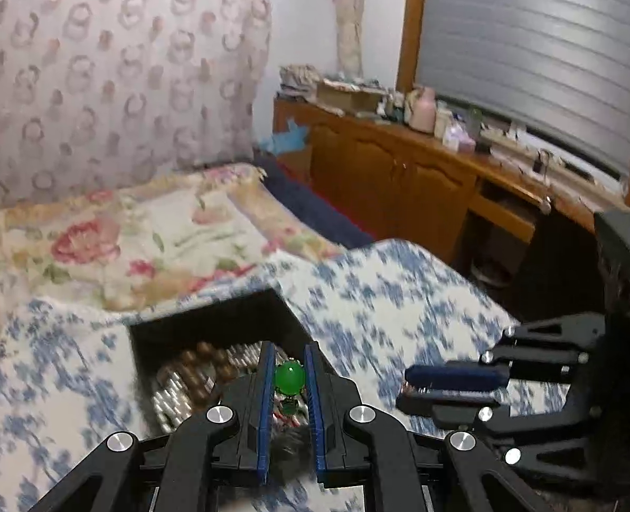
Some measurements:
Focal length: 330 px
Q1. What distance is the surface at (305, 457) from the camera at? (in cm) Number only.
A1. 20.8

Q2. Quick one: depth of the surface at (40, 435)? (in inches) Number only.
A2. 6.4

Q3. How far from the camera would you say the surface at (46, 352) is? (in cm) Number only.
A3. 22.8

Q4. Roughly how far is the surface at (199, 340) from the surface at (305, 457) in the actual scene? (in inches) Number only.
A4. 5.1

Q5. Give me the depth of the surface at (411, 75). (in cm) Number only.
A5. 172.9

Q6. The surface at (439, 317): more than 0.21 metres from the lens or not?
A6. yes

